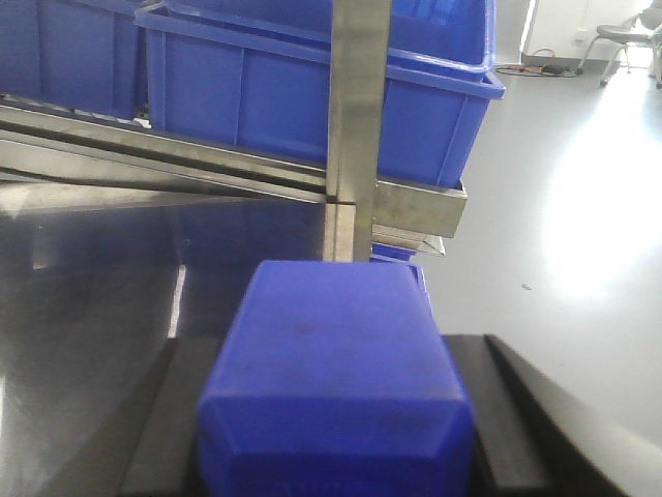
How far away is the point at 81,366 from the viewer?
395 mm

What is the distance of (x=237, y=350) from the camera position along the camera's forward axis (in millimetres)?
85

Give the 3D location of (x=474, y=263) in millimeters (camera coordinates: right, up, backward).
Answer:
(533, -120, -1866)

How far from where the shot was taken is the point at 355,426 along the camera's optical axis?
7.2cm

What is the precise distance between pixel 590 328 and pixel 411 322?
1665 mm

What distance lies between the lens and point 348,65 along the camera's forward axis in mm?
571

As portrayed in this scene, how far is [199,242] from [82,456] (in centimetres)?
49.7

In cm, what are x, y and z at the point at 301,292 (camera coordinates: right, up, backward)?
(-0.6, -1.3, -10.4)

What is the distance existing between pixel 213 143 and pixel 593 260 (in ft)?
5.443

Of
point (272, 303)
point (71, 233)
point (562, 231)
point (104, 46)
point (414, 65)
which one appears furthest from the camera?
point (562, 231)

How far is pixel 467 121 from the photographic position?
0.668 meters

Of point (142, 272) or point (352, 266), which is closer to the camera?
point (352, 266)

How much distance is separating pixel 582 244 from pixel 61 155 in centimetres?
188.1

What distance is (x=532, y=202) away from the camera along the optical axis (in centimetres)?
232.5

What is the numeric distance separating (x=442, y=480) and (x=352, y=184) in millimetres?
579

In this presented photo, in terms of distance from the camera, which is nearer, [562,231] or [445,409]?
[445,409]

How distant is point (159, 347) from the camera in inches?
16.36

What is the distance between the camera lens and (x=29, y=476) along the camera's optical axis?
31.1cm

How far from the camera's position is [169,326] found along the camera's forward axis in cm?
43.9

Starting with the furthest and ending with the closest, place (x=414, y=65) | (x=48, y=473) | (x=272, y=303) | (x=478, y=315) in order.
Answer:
(x=478, y=315) → (x=414, y=65) → (x=48, y=473) → (x=272, y=303)

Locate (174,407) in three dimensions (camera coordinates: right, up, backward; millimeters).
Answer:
(-26, -30, -87)

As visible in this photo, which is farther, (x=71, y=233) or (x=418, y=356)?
(x=71, y=233)

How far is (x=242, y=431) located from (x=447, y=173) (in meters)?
0.663
